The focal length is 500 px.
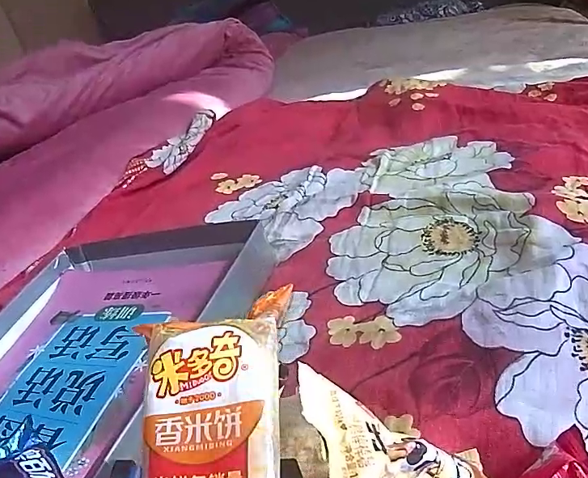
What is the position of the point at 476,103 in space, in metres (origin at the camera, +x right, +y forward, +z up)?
(0.225, 0.567, 0.173)

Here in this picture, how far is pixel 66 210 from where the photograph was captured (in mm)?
590

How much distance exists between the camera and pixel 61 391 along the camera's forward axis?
0.305m

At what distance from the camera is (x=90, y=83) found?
33.86 inches

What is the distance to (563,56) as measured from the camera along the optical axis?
0.770m

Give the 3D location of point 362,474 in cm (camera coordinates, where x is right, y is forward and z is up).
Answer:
(2.0, 12.3, -6.2)

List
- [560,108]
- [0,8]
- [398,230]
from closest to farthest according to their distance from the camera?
[398,230] → [560,108] → [0,8]

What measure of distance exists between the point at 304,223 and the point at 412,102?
29.0 centimetres

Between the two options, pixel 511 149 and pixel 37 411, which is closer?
pixel 37 411

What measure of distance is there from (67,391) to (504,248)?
0.303 m

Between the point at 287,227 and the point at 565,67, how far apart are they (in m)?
0.624

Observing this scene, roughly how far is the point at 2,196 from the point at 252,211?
383 millimetres

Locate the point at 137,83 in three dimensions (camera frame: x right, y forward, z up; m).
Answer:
(-0.287, 0.905, 0.313)

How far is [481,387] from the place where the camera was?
203 mm

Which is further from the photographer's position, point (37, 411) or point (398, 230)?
point (398, 230)

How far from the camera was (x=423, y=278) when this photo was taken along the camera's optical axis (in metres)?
0.296

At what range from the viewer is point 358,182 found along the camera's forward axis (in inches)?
17.74

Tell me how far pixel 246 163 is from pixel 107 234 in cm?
18.4

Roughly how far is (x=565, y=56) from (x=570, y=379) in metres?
0.798

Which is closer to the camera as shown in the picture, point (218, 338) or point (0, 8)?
point (218, 338)

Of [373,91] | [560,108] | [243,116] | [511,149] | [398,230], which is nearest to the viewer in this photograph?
[398,230]

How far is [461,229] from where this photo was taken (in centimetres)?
33.0

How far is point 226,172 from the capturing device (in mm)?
588
